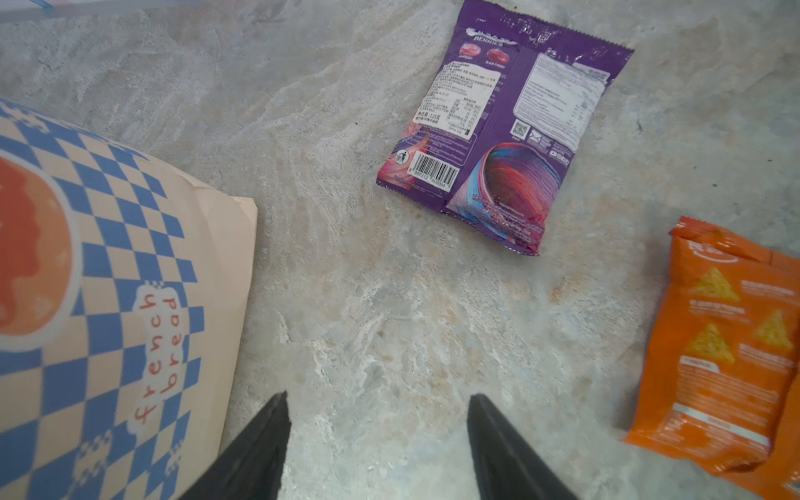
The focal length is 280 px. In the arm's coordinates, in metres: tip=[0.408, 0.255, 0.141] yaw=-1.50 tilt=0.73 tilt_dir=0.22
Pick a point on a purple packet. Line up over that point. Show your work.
Purple packet: at (502, 129)
Spot straight below the gripper: (397, 365)
Gap right in the image ≈ 0.086 m
Gap up in the image ≈ 0.161 m
Image right, in the arm's axes = (cos(yaw), sin(yaw)) = (cos(-1.50), sin(-1.50)) = (0.071, -0.997)
Image up, in the arm's axes = (-sin(yaw), cos(yaw)) = (0.997, 0.071)
Move = gap right · image right + gap up · image up = 0.086 · (0.071, -0.997) + 0.161 · (0.997, 0.071) = (0.167, -0.074) m
Goal = tip + move = (0.408, 0.255) + (0.167, -0.074) = (0.575, 0.181) m
Length of the move = √(0.167² + (-0.074)²) = 0.183 m
Lined up to begin with (within 0.02 m)? 0.183 ≥ 0.02, so no
